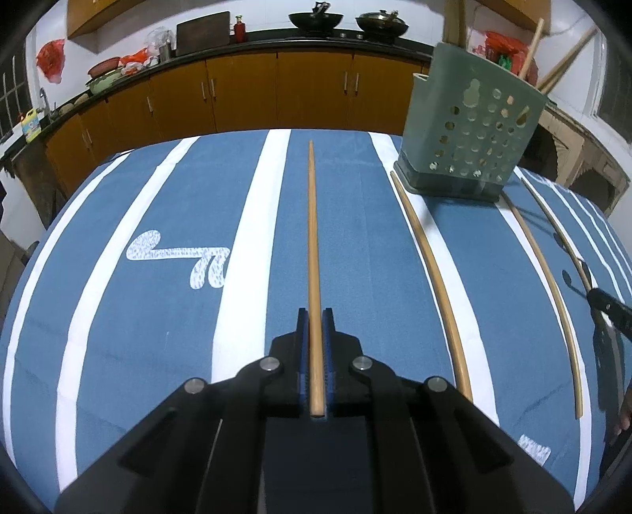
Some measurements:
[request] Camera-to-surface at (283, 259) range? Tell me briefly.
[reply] Close to 157 millimetres.
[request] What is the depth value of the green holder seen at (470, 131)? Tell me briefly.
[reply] Its depth is about 155 millimetres.
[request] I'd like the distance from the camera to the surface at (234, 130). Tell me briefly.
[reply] Estimated at 1218 millimetres.
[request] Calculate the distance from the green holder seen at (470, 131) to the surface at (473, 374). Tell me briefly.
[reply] Somewhere around 187 millimetres.
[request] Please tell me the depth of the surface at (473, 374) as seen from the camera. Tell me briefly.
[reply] 108 millimetres.
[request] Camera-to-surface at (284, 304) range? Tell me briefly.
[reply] The surface at (284, 304) sits about 137 millimetres away.
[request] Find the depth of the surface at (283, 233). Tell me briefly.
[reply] 172 millimetres.
